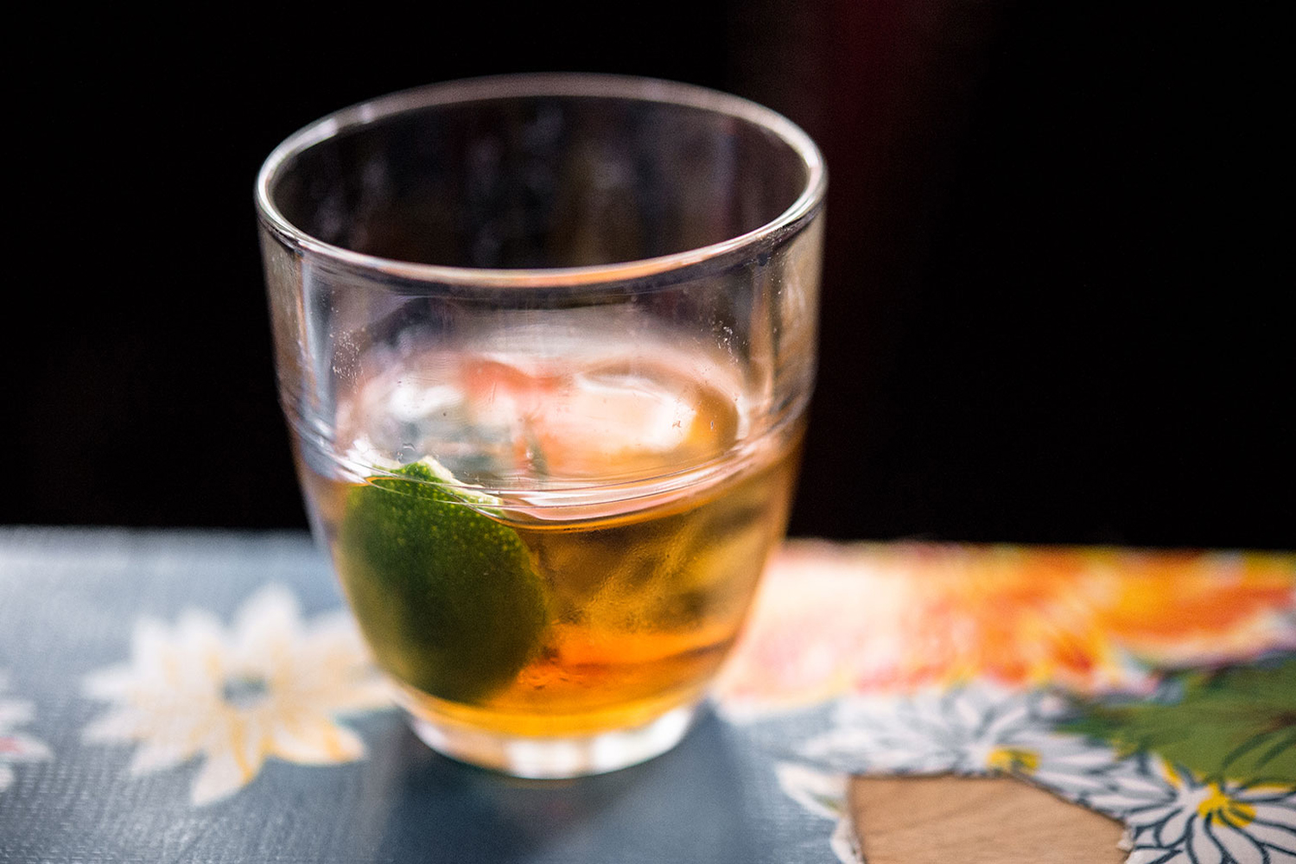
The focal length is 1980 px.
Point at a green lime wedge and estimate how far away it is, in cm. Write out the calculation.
Location: (440, 584)
Endpoints: (370, 478), (507, 682)
Size in the image = sqrt((507 - 370)^2 + (682 - 478)^2) = 246 px
Real size: about 3.3 cm
Distance from the camera = focal length * real size / size in the image = 1980 * 3.3 / 246 = 26.6 cm
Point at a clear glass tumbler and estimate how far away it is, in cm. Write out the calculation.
Location: (547, 391)
Endpoints: (542, 75), (552, 775)
Size in the image = sqrt((552 - 542)^2 + (775 - 75)^2) = 700 px
Real size: about 9.8 cm
Distance from the camera = focal length * real size / size in the image = 1980 * 9.8 / 700 = 27.7 cm
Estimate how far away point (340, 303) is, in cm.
26.4
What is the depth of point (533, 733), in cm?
28.5
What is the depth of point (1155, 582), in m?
0.346
